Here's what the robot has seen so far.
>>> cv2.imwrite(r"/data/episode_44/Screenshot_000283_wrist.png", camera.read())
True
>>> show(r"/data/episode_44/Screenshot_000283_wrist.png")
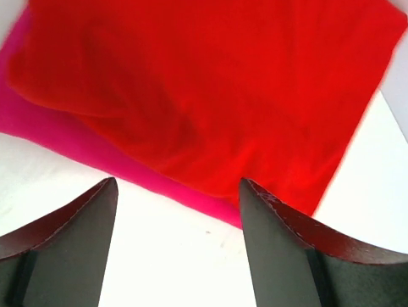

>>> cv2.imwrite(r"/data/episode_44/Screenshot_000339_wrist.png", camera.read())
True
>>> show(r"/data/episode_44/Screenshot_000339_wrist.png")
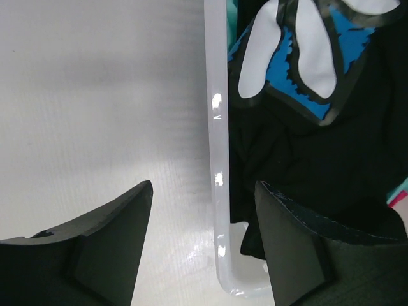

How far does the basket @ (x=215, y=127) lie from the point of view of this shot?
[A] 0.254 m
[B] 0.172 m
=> [B]
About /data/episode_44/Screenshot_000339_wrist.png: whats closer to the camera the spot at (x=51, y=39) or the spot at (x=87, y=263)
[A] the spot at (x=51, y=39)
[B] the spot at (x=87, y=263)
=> [B]
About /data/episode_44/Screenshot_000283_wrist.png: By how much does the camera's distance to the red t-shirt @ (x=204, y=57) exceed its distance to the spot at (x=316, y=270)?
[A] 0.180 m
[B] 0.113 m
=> [A]
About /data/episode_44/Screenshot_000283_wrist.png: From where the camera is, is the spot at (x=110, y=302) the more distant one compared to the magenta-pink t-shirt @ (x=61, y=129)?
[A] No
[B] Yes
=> [B]
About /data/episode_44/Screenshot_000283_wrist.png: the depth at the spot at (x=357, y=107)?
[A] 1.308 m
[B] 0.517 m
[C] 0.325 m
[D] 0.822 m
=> [C]
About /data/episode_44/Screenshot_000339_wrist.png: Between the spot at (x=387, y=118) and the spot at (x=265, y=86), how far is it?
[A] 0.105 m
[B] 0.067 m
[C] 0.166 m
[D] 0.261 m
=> [A]
